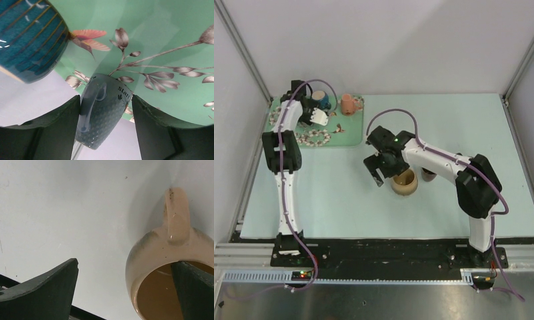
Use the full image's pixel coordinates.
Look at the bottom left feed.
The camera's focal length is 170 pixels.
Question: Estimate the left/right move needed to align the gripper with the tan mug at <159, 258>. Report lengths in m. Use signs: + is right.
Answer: +0.029

